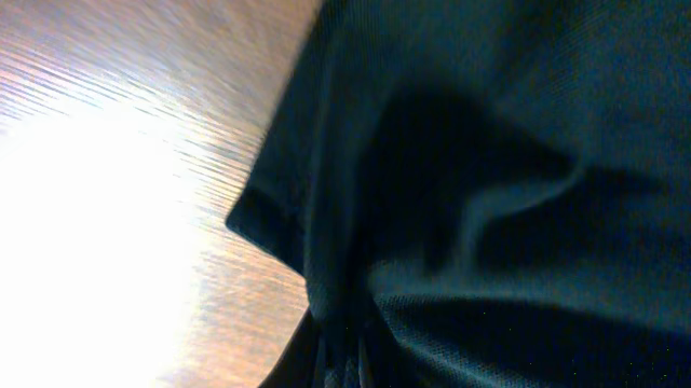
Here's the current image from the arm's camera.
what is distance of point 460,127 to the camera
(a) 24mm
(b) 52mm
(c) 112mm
c
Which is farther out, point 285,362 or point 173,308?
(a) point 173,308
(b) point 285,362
a
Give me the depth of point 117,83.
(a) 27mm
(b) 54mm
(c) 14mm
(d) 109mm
d
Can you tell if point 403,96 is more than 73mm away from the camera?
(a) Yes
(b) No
a
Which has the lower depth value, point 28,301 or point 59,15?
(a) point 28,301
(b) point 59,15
b
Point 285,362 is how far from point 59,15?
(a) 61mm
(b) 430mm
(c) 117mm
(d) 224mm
c
